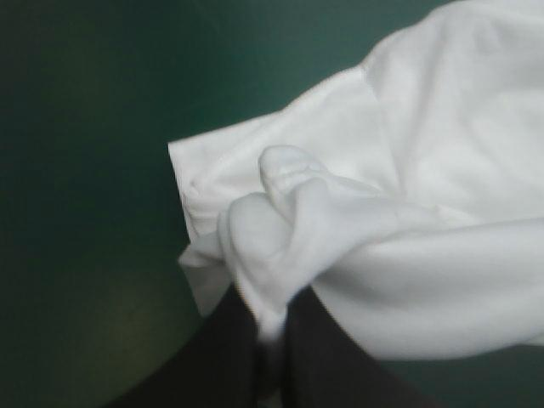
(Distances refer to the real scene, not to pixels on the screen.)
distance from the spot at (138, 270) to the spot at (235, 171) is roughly 0.087 m
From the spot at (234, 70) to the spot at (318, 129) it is 0.070 m.
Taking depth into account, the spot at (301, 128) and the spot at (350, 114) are 0.028 m apart.
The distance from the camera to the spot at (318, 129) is 0.227 m.
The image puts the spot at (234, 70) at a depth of 0.259 m.
